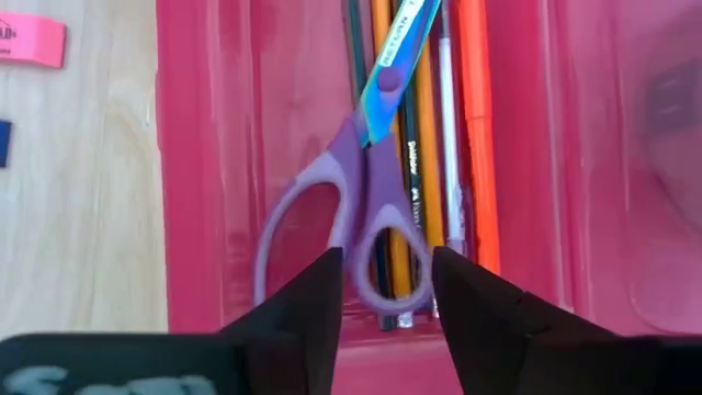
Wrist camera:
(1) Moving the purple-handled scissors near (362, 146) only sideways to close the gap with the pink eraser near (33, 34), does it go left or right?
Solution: left
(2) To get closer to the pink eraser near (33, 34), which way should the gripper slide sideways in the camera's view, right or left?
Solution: left
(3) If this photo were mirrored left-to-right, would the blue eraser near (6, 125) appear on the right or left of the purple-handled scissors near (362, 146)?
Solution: right
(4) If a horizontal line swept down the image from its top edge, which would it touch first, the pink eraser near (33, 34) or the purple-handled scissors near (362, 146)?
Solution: the pink eraser
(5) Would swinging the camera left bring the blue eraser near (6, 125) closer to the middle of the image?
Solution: yes
